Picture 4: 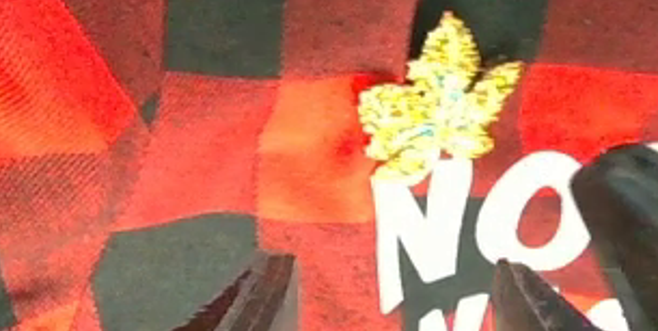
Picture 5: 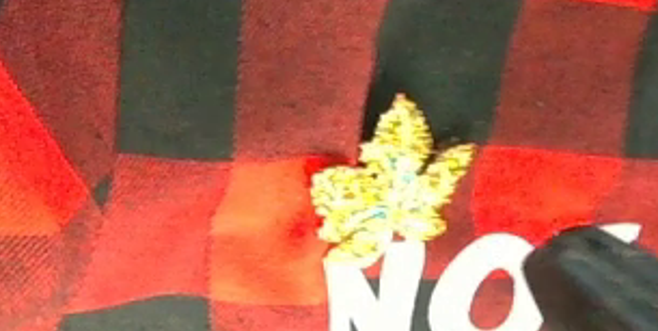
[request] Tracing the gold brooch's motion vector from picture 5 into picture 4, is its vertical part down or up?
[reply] Up
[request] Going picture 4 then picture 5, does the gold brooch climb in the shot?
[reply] No
